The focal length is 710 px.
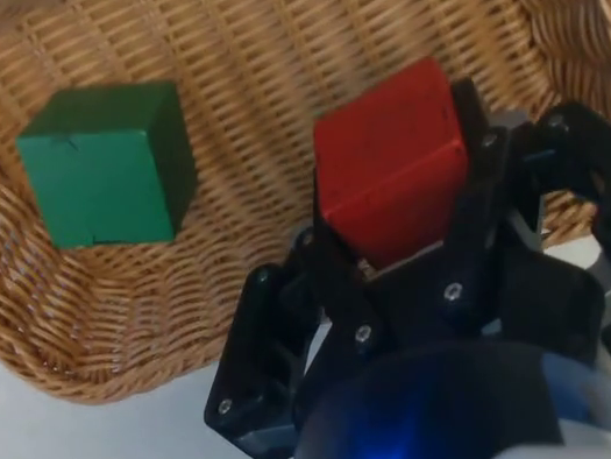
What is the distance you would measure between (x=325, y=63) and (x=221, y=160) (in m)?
0.066

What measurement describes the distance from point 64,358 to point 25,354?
0.74 inches

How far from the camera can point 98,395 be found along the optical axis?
1.099 ft

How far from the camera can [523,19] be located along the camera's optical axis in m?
0.290

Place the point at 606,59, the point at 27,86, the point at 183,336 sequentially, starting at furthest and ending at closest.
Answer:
the point at 183,336 > the point at 27,86 > the point at 606,59

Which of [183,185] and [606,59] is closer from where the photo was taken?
[606,59]

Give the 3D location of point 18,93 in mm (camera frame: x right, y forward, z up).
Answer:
(-125, 311, 59)

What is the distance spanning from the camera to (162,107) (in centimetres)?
27.9

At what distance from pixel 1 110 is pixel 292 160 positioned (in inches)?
5.10

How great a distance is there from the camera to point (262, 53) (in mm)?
297

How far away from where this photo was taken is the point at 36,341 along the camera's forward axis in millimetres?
330

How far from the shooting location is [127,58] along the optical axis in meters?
0.301

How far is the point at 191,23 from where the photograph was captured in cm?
29.2

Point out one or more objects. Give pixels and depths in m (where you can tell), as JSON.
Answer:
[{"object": "red block", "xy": [390, 166]}, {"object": "green block", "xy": [109, 163], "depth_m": 0.266}]

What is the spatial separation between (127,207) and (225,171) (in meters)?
0.064

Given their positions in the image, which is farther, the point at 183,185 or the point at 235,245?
the point at 235,245

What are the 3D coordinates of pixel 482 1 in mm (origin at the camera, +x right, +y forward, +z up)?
(71, 286, 91)

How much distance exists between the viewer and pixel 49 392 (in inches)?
13.18
